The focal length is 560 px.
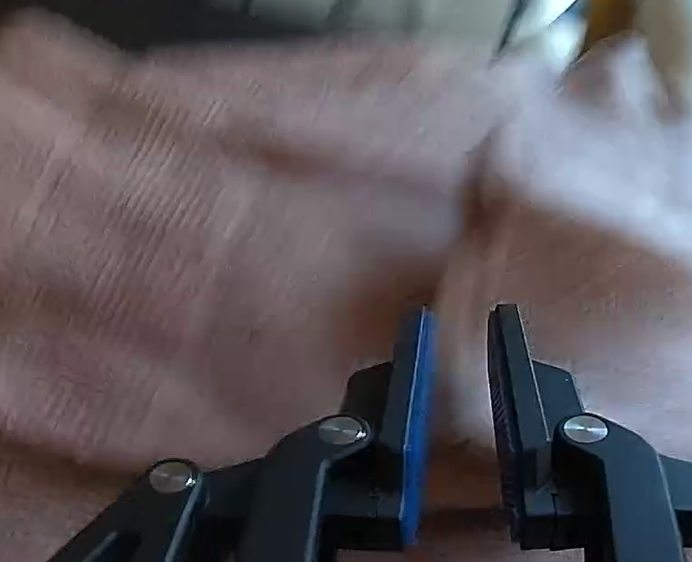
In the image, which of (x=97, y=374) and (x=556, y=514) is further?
(x=97, y=374)

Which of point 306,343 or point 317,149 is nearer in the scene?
point 306,343

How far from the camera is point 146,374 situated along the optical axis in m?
0.137

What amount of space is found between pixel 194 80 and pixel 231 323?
0.102 metres

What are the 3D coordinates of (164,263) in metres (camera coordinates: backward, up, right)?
(-0.154, 0.004, -0.053)

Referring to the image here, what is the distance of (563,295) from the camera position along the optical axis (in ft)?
0.542

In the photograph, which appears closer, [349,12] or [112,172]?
[112,172]

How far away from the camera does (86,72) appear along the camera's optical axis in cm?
17.6

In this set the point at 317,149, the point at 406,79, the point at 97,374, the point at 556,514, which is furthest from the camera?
the point at 406,79

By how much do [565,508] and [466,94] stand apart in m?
0.235

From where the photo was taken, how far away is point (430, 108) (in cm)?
24.9

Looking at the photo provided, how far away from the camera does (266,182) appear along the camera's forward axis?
0.597 feet

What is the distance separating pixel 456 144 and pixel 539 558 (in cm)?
17.3

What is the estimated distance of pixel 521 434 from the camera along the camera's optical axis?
0.262ft

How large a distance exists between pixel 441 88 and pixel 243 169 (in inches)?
5.05

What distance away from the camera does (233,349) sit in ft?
0.481

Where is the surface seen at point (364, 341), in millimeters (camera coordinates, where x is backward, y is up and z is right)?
(-157, -17, 5)

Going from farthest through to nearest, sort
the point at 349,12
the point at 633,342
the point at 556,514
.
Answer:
the point at 349,12 → the point at 633,342 → the point at 556,514

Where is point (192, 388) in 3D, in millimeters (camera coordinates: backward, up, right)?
(-138, -29, -40)

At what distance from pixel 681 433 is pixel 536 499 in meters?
0.106

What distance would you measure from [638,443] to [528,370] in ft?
0.087

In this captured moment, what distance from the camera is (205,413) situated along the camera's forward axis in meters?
0.135

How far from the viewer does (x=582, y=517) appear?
0.223 feet
